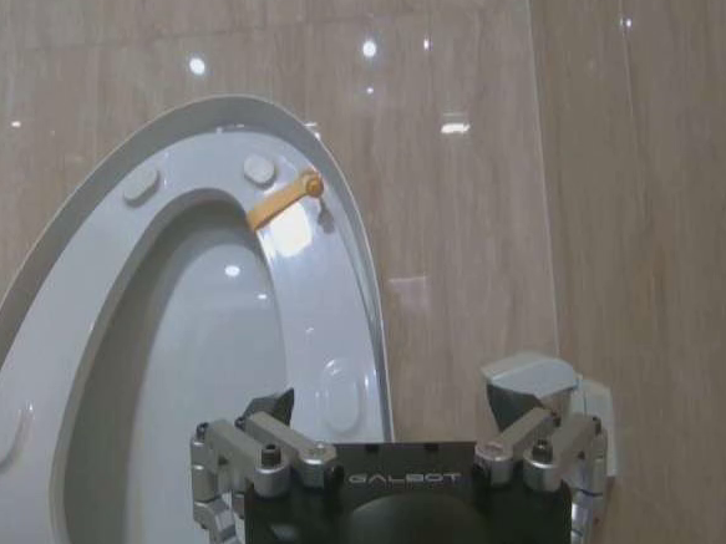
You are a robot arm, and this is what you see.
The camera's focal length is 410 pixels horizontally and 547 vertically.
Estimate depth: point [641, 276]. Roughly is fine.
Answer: ~41 centimetres.
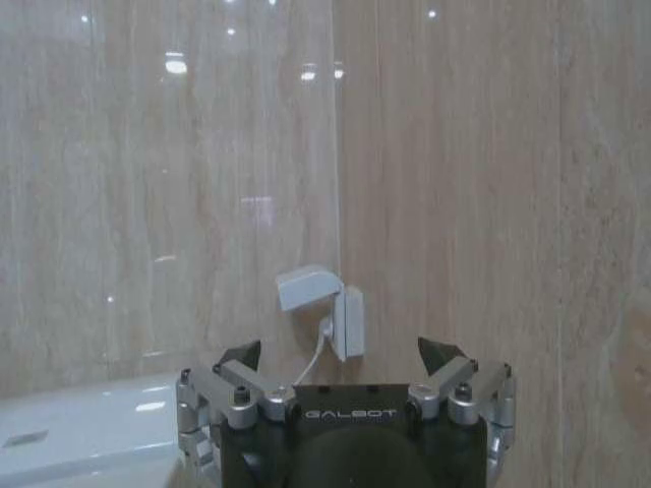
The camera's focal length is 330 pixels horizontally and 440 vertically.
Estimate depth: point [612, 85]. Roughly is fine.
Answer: ~16 centimetres.
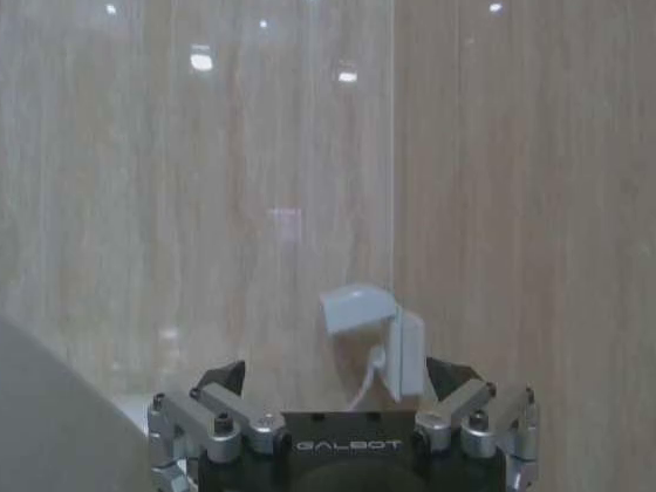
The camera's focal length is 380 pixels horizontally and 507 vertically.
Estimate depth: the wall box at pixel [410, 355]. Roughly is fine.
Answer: ~54 centimetres.
